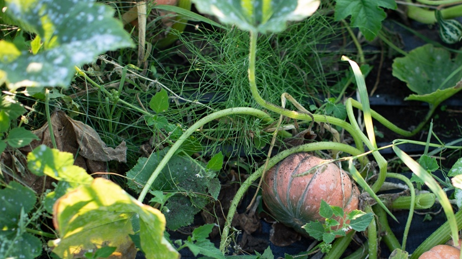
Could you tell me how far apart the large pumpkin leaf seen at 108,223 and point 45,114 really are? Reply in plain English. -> The vector from the large pumpkin leaf seen at 108,223 to point 45,114 has a length of 31.4cm.
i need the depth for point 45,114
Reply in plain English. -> Point 45,114 is at a depth of 127.5cm.
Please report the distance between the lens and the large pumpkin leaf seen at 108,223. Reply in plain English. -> The large pumpkin leaf seen at 108,223 is at a depth of 108.4cm.
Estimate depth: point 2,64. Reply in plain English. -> From the lens, point 2,64 is about 97.8cm away.
